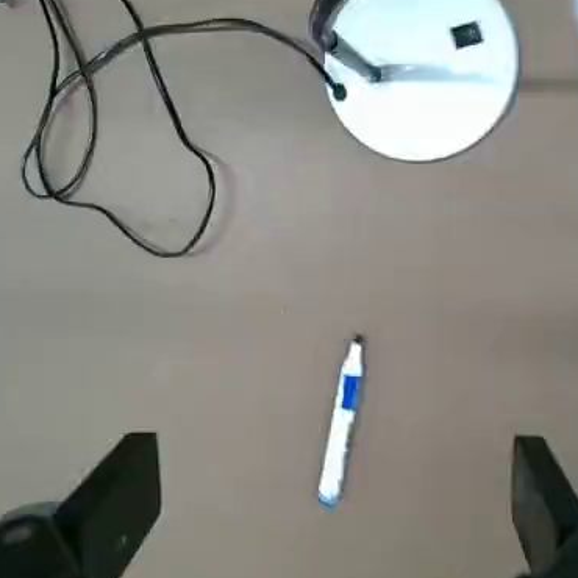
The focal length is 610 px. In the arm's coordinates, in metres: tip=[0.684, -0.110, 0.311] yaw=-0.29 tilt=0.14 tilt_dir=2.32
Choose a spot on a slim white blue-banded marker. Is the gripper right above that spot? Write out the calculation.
Slim white blue-banded marker: pixel (349, 383)
Going straight down, the gripper lands at: (416, 292)
Gap right in the picture ~ -0.049 m
Gap up in the picture ~ -0.069 m
Picture right, in the arm's axes = (cos(yaw), sin(yaw)) = (cos(-0.29), sin(-0.29)) = (0.958, -0.286)
Picture up, in the arm's axes = (-sin(yaw), cos(yaw)) = (0.286, 0.958)
Move = gap right * picture right + gap up * picture up = -0.049 * (0.958, -0.286) + (-0.069) * (0.286, 0.958) = (-0.067, -0.052) m
New position = tip + move = (0.684, -0.110) + (-0.067, -0.052) = (0.617, -0.162) m
Distance to move = sqrt((-0.067)**2 + (-0.052)**2) = 0.085 m
Lined up (within 0.02 m)? 0.085 >= 0.02, so no
